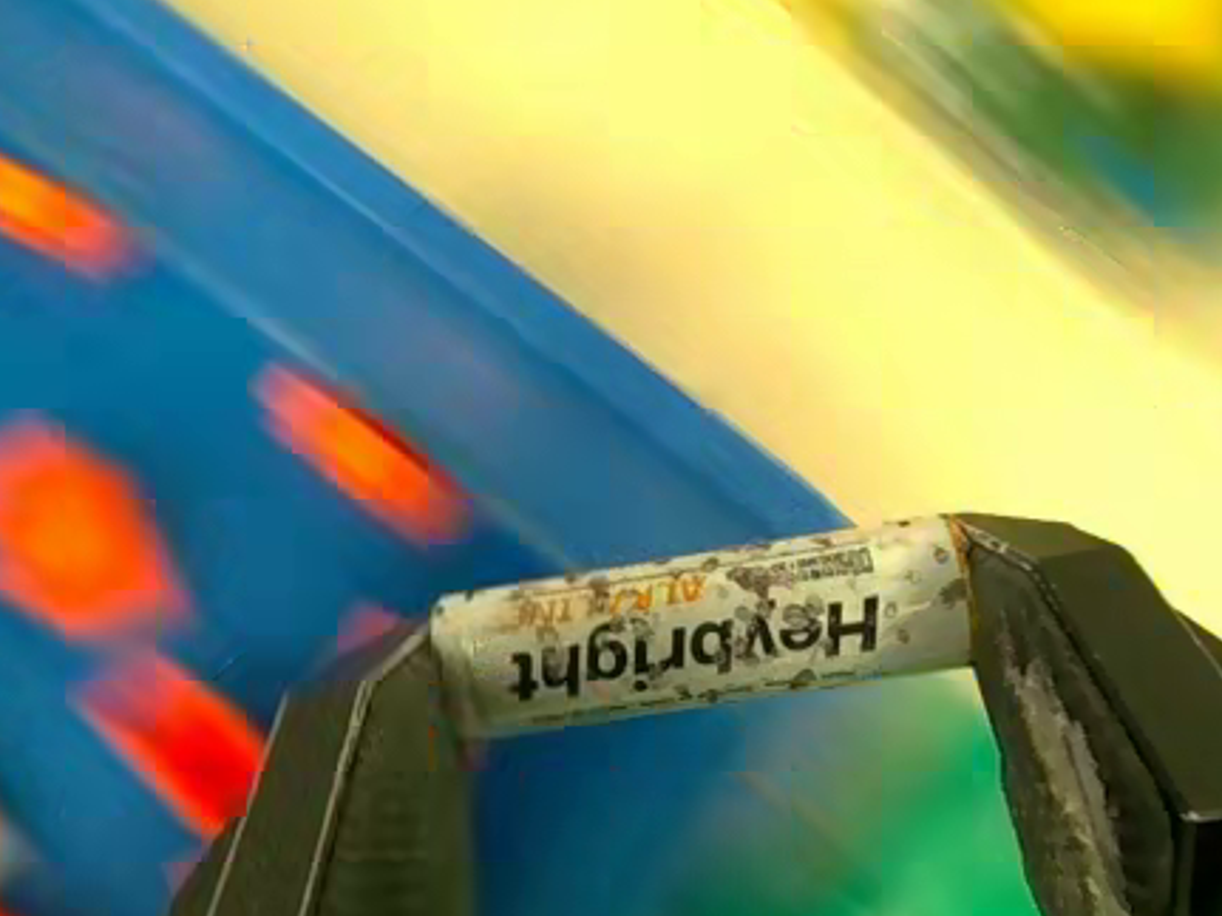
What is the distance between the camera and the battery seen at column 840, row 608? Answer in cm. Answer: roughly 10 centimeters
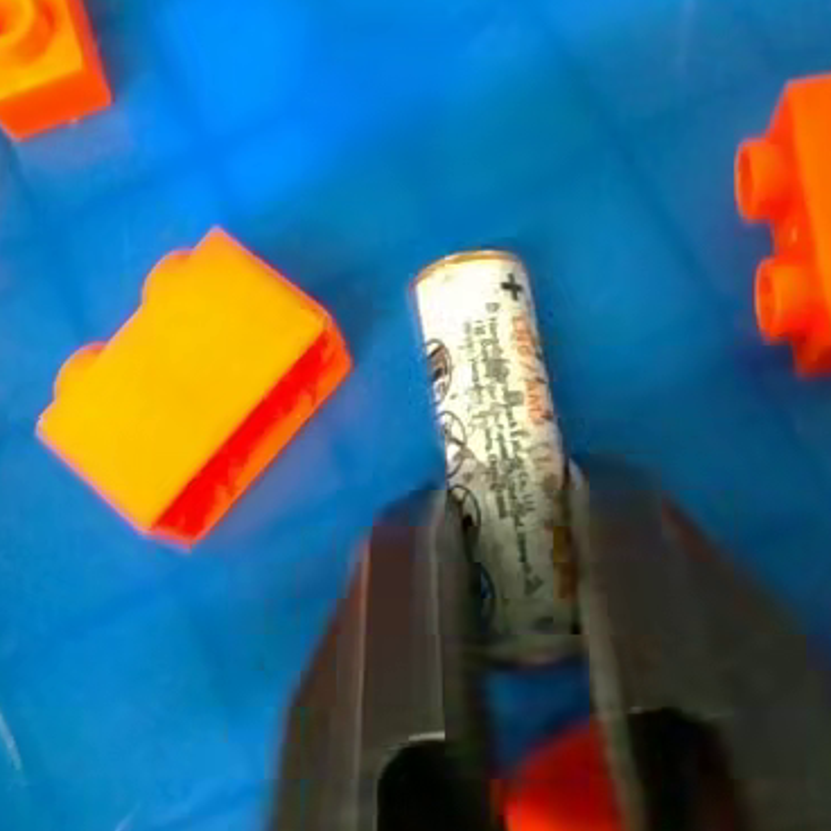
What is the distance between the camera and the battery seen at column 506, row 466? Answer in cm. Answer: roughly 10 centimeters
